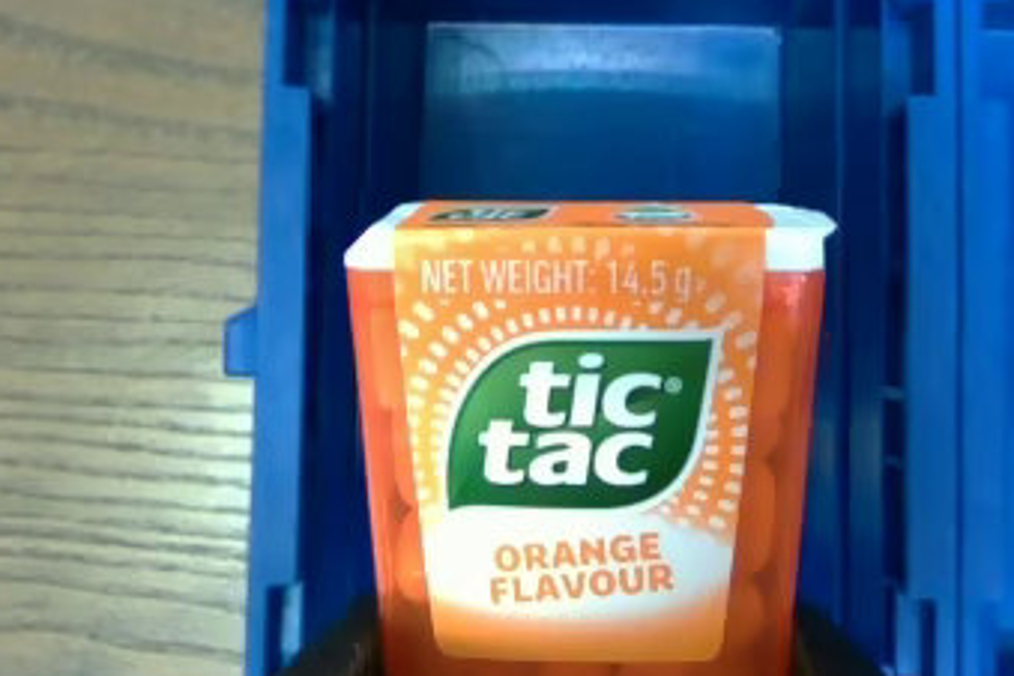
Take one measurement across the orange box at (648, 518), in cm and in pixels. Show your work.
Real size ≈ 3.6 cm
Edge pixels: (372, 518), (800, 518)
Size in the image = 800 - 372 = 428 px
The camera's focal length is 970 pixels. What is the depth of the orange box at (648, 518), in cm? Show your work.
Distance = focal length * real size / size in the image = 970 * 3.6 / 428 = 8.2 cm
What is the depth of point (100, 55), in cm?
22.2
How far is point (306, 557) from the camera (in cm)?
13.5
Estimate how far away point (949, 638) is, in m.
0.129
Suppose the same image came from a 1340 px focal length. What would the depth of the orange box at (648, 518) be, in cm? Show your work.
Distance = focal length * real size / size in the image = 1340 * 3.6 / 428 = 11.3 cm
